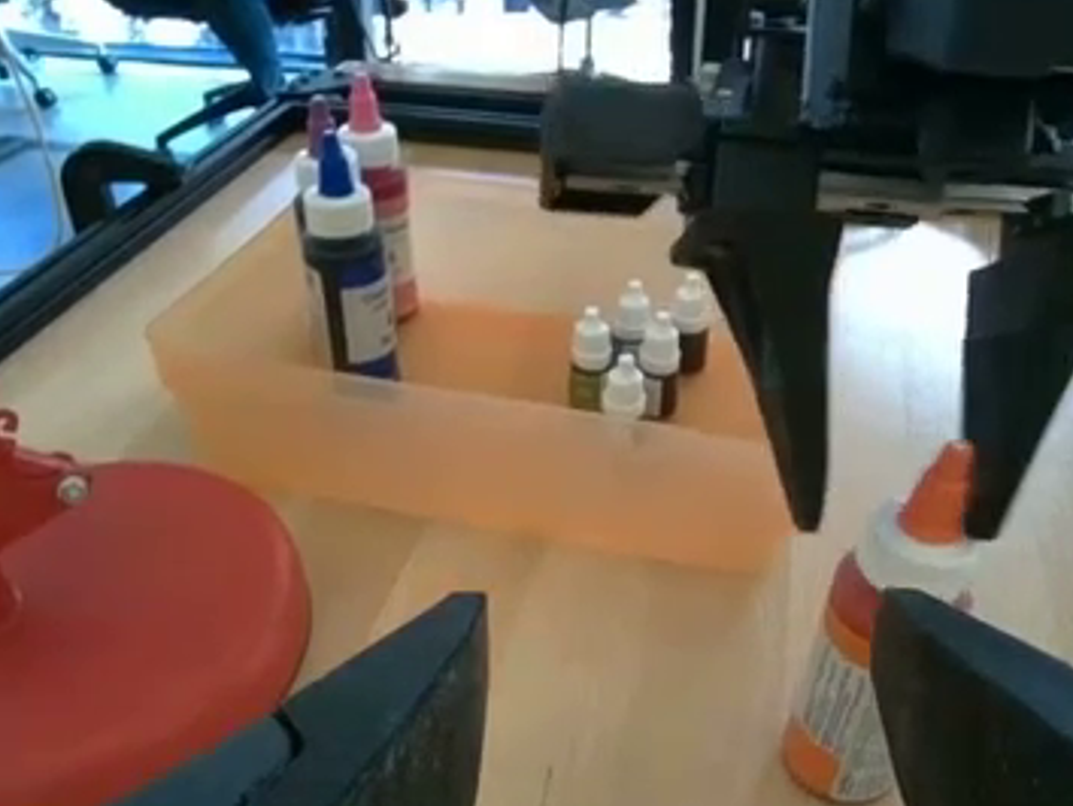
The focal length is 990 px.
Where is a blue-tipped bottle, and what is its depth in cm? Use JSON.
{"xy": [350, 283], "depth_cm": 41.3}
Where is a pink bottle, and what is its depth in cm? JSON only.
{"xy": [368, 134], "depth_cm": 45.1}
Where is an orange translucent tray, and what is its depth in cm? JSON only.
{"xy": [456, 446], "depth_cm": 35.2}
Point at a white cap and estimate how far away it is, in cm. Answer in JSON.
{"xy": [631, 389], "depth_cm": 39.5}
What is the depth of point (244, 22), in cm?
227.8
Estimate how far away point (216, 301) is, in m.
0.40
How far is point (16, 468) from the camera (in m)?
0.28
